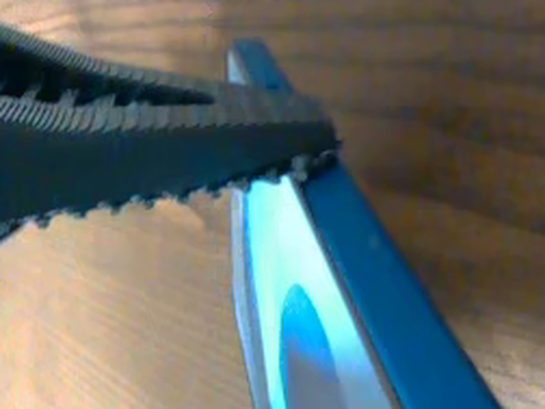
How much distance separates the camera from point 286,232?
3.7 inches
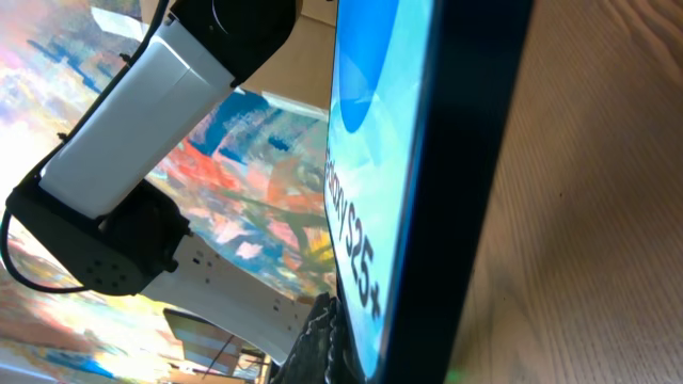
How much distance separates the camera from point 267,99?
32.9 inches
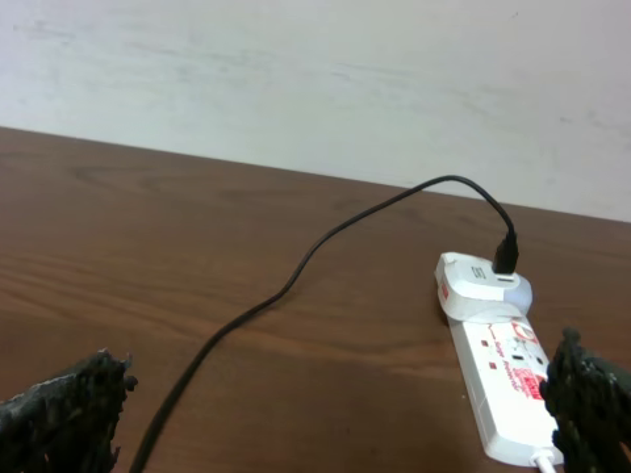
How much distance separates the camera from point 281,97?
22.5 inches
